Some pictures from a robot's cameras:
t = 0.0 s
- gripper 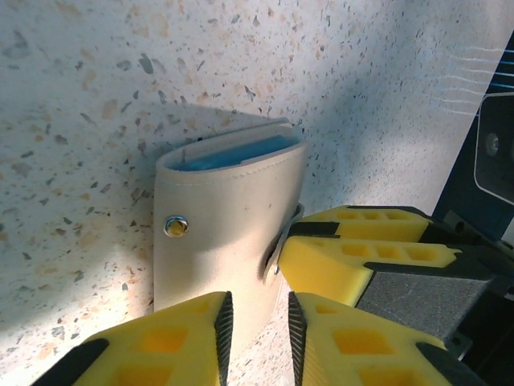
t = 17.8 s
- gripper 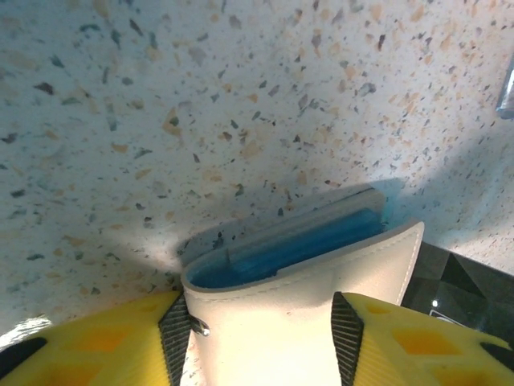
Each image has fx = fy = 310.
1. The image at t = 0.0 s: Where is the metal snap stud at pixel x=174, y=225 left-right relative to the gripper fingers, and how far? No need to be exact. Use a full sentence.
Laterally, the metal snap stud at pixel x=174, y=225 lies away from the gripper tips by 1 inch to the left.
